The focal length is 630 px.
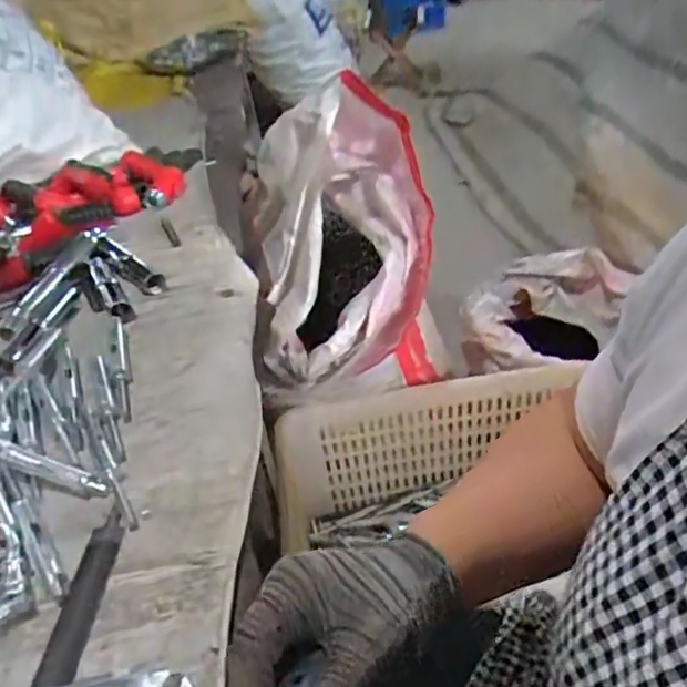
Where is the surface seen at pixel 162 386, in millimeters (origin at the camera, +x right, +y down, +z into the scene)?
(-178, 42, 619)

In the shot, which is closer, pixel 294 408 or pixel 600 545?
pixel 600 545

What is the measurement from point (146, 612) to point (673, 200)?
5.544ft

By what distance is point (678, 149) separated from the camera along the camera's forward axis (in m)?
1.660

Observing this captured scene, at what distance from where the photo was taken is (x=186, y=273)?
784 mm

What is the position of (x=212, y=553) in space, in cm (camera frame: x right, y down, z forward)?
(-9.7, 15.6, 46.8)

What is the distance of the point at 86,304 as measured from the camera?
76.5 centimetres

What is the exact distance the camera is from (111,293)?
0.758m

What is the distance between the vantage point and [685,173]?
1666 millimetres

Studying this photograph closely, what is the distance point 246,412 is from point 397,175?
519 mm

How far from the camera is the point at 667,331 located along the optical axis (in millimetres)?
279

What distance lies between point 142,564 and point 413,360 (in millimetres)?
636

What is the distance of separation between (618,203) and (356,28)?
4.127 ft

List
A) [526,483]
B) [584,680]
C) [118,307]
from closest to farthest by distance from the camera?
[584,680], [526,483], [118,307]

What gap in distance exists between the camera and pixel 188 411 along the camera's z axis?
587 mm

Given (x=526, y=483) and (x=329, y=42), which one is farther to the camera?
(x=329, y=42)

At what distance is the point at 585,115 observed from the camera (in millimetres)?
1763

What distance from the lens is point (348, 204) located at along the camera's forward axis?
0.975 meters

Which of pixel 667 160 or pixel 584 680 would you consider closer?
pixel 584 680

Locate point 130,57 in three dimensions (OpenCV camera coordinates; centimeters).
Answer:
(-44.0, -59.0, 130.2)

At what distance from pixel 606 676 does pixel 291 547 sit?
89.4cm

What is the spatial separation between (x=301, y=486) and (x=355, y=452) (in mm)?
118

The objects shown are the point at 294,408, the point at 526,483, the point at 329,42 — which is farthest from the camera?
the point at 329,42
